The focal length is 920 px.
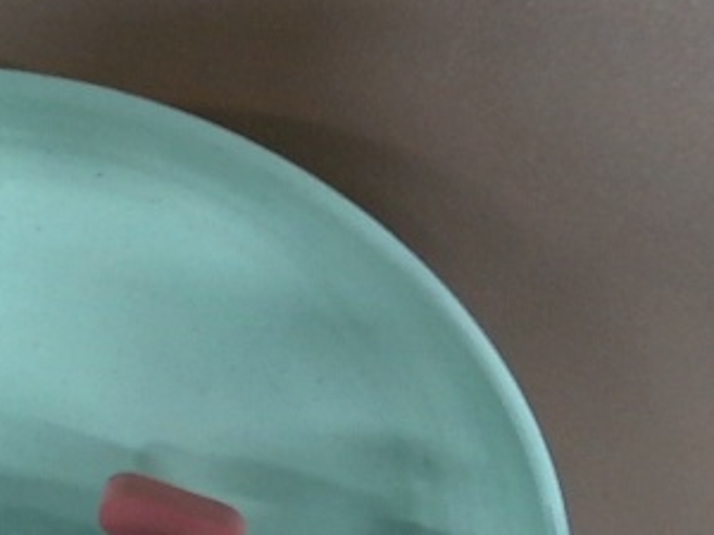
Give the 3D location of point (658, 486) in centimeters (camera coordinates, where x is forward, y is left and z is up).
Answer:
(18.6, -5.7, -4.2)

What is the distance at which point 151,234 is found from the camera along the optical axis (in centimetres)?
15.2

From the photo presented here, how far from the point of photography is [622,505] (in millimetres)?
187

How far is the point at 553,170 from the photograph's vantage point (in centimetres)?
16.2

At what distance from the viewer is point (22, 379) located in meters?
0.160

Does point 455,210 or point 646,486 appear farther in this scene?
point 646,486

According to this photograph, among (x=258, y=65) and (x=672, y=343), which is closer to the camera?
(x=258, y=65)

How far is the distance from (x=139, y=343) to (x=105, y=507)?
0.029m

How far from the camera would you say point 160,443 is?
16.8cm

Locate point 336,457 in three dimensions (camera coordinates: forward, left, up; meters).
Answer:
(0.172, 0.004, -0.035)

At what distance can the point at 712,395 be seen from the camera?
18.0 cm

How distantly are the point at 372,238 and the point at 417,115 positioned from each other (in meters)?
0.033

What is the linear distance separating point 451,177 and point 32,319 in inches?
3.03

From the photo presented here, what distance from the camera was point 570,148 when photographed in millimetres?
161

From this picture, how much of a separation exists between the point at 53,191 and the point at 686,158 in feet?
0.349

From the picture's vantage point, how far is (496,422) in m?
0.151

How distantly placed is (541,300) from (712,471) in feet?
0.167

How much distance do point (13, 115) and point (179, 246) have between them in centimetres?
3.6

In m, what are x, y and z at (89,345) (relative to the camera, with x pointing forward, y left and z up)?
(0.159, 0.048, -0.014)

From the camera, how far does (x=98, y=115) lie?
0.416ft
